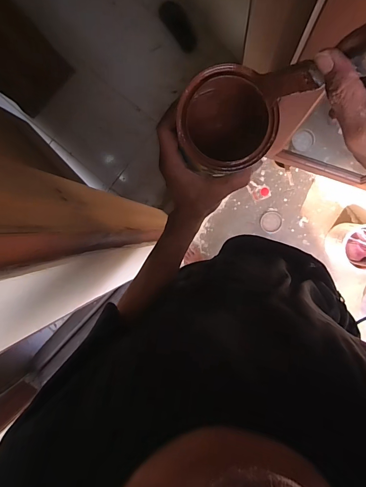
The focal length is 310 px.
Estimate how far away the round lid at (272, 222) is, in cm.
141.0
